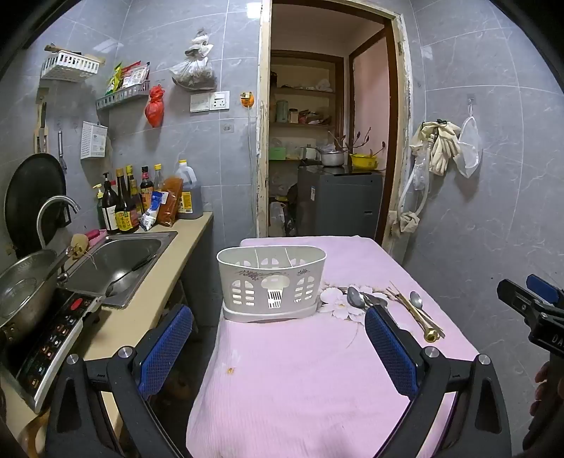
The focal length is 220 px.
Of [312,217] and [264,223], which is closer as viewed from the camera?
[264,223]

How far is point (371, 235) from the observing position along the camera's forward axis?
5.050ft

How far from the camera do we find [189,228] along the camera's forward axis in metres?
0.782

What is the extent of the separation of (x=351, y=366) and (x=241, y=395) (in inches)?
6.96

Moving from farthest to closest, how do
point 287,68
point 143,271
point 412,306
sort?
point 287,68
point 143,271
point 412,306

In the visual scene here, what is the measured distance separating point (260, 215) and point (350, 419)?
89.7 cm

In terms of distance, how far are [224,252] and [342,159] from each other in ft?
4.920

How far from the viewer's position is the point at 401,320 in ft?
1.244

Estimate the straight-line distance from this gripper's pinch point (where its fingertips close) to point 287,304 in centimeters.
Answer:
26.3

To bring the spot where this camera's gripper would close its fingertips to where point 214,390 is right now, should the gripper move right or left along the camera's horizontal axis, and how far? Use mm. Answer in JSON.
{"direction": "left", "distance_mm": 93}

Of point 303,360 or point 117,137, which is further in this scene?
point 117,137

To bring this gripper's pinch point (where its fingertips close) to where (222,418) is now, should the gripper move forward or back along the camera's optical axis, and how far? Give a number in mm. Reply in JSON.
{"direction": "forward", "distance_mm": 83}

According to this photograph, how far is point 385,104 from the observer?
1179mm

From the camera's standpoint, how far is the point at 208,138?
0.815m

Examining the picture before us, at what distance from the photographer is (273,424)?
0.211 meters

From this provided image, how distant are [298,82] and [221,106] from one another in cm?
158.6

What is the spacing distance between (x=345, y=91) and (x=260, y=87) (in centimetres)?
150.6

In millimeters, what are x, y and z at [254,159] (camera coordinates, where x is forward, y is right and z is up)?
(888, -105, 373)

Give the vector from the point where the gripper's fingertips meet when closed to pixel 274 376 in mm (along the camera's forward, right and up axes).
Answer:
(155, -6, -164)

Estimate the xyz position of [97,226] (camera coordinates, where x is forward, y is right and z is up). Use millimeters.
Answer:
(720, -818, 87)

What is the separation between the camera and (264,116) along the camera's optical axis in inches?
32.10

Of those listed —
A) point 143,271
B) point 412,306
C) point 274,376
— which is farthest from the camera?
point 143,271

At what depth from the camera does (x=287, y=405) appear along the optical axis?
0.785 feet

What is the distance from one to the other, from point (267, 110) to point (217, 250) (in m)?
0.703

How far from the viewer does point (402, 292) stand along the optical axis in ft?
1.548

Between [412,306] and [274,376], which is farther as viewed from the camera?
[412,306]

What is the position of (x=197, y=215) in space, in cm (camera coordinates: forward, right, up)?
(87.7, -34.8, 12.8)
